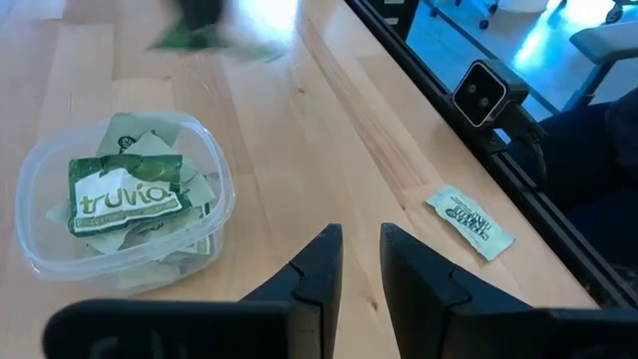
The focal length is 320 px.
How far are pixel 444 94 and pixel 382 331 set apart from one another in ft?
0.79

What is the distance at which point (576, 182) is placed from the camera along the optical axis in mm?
610

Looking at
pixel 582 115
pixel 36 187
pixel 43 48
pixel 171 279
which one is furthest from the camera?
pixel 582 115

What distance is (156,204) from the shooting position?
6.01 inches

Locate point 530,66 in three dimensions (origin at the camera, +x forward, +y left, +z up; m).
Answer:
(2.318, -1.515, 0.845)

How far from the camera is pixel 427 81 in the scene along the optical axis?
33.4 centimetres

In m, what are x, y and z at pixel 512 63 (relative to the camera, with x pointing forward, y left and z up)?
(2.312, -1.381, 0.864)

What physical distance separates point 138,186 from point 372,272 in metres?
0.14

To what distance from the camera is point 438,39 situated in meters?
2.38

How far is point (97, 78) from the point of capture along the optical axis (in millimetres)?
277

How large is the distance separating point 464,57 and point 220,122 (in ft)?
7.99

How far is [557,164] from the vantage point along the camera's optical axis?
62.6 cm

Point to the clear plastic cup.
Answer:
[119,203]

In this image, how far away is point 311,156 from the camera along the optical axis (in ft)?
0.83

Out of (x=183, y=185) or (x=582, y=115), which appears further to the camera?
(x=582, y=115)

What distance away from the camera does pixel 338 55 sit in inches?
13.91

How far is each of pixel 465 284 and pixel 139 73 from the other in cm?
31.9

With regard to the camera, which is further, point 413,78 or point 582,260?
point 413,78
